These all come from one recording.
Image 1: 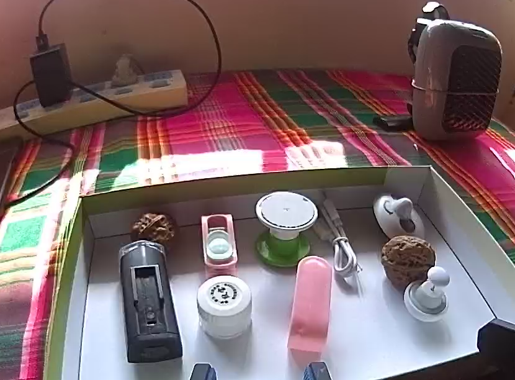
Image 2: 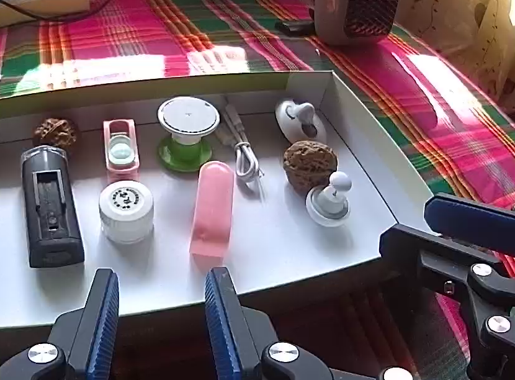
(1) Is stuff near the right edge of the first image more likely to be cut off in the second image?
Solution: No.
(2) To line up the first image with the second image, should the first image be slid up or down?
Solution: Up.
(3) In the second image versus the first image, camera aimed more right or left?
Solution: Right.
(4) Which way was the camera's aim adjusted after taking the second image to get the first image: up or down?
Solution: Up.
